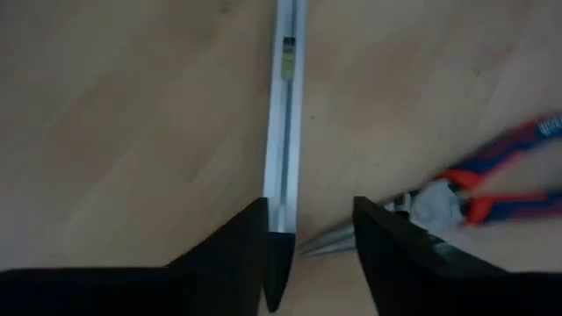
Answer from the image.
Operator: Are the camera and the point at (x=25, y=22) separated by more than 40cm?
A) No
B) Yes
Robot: A
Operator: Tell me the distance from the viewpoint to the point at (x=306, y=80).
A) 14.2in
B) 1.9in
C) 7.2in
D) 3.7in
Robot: C
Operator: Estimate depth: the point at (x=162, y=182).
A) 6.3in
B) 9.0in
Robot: A
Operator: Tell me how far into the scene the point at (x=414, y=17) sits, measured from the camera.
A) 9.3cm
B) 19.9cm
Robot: B
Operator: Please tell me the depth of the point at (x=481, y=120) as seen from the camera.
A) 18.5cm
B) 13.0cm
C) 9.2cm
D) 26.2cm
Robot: A
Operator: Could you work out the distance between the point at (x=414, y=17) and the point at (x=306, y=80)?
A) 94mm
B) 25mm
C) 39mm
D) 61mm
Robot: A
